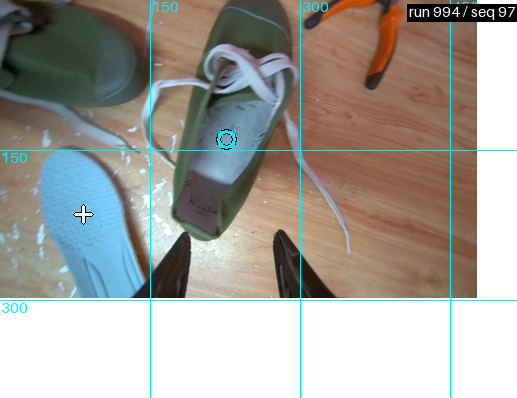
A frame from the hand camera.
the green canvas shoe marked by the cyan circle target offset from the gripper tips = 1 centimeter to the left, 0 centimeters up, 12 centimeters forward.
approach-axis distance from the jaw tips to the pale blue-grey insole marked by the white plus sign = 8 centimeters.
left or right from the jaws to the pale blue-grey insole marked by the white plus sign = Left.
